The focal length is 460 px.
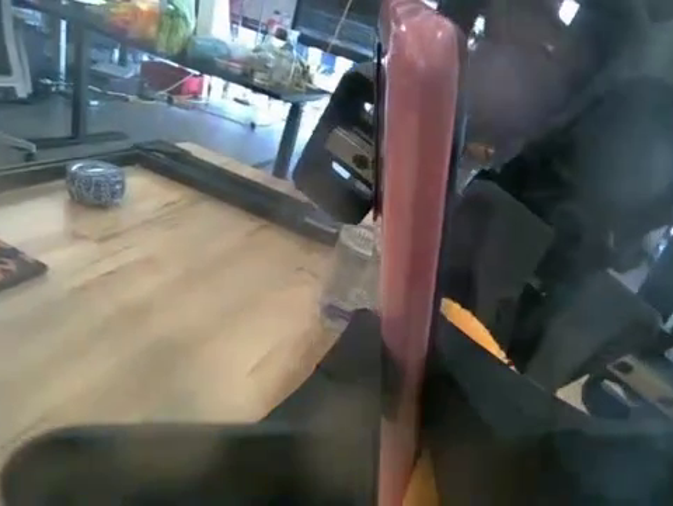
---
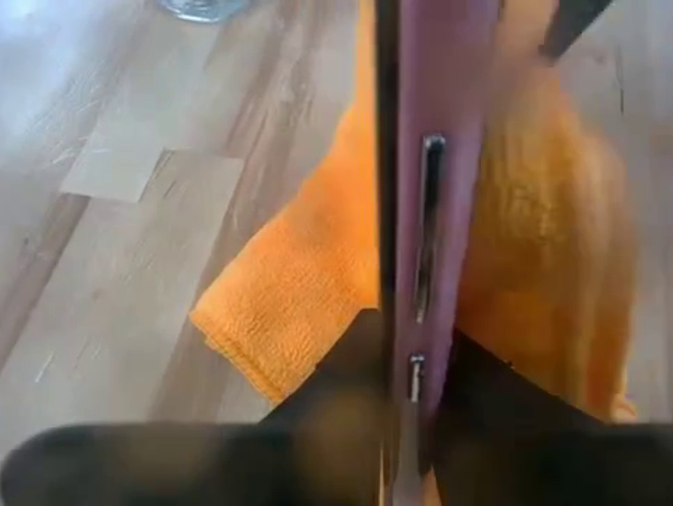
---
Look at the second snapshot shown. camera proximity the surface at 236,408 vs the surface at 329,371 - The surface at 329,371
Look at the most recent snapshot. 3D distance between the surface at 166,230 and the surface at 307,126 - 8.4 centimeters
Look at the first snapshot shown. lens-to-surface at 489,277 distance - 14.8 centimeters
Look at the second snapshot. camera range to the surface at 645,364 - 15.7 centimeters
